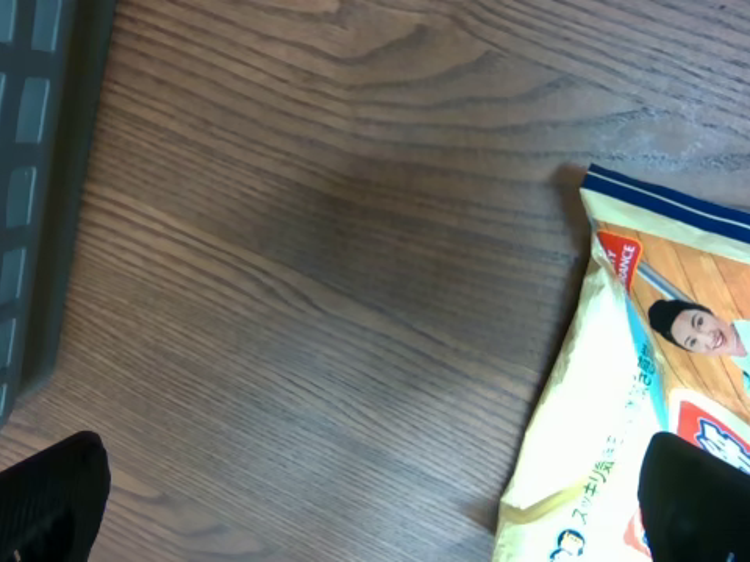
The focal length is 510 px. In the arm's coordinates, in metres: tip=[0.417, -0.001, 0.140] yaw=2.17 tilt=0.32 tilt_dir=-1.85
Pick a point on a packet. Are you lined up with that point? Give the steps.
Packet: at (711, 352)
Spot straight below the gripper: (428, 290)
Error right in the image ≈ 0.120 m
Error up in the image ≈ -0.019 m
Image right, in the arm's axes = (cos(yaw), sin(yaw)) = (cos(2.17), sin(2.17)) = (-0.564, 0.826)
Image up, in the arm's axes = (-sin(yaw), cos(yaw)) = (-0.826, -0.564)
Move = error right · image right + error up · image up = 0.120 · (-0.564, 0.826) + (-0.019) · (-0.826, -0.564) = (-0.052, 0.110) m
Goal = tip + move = (0.417, -0.001) + (-0.052, 0.110) = (0.365, 0.109) m
Length of the move = √((-0.052)² + 0.110²) = 0.122 m
Lined up (within 0.02 m)? 0.122 ≥ 0.02, so no
